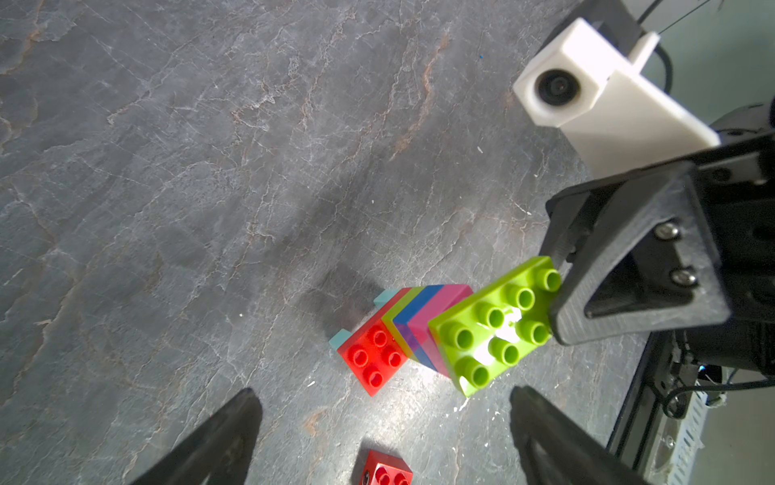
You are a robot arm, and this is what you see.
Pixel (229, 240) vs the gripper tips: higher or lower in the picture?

higher

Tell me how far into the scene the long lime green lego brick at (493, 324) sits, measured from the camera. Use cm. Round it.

12

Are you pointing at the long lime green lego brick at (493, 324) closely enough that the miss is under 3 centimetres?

no

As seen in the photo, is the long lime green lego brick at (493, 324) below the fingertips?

no

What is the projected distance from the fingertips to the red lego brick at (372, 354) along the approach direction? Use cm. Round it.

6

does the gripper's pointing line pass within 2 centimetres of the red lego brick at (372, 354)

no

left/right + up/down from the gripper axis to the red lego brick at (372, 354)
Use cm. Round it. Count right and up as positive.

[-1, -5]

